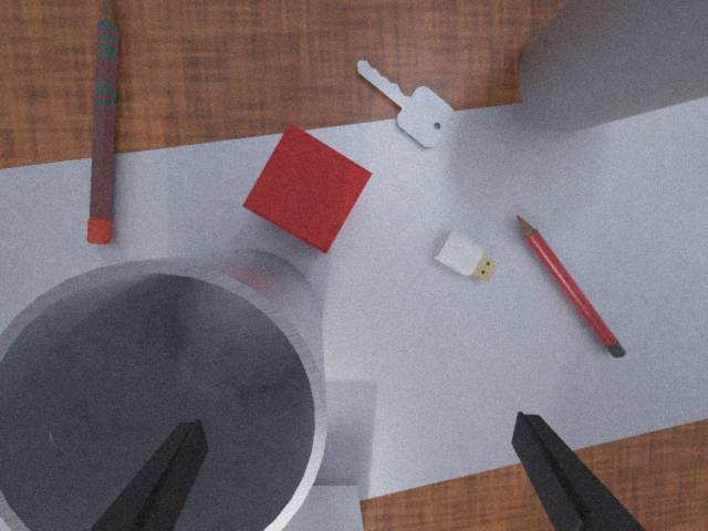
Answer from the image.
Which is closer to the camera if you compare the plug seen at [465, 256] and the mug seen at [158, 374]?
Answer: the mug
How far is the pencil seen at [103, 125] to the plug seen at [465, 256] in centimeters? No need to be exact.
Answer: 19cm
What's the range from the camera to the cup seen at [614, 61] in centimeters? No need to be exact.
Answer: 13cm
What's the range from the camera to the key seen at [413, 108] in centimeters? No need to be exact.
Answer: 18cm
